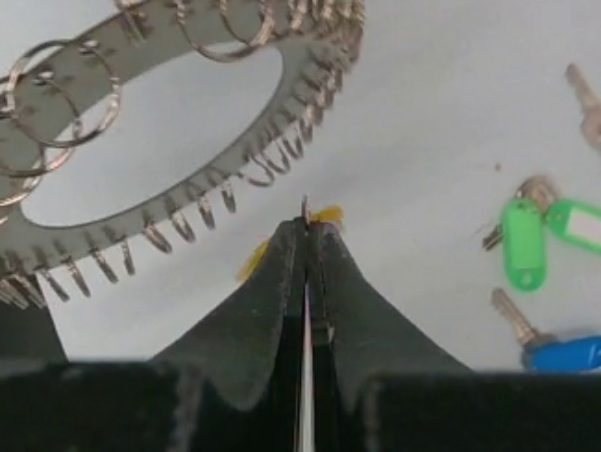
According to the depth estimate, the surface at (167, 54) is 16 cm from the camera.
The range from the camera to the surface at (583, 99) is 41 cm.
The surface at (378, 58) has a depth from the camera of 40 cm.
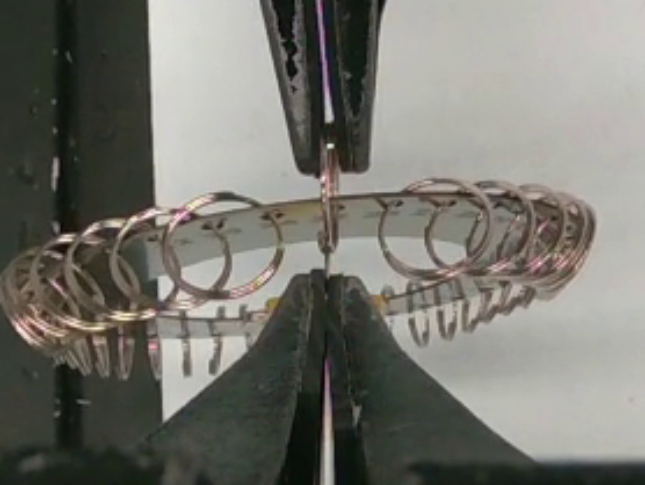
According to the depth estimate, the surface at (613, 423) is 40 cm from the camera.
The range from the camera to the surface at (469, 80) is 43 cm.
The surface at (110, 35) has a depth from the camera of 42 cm.
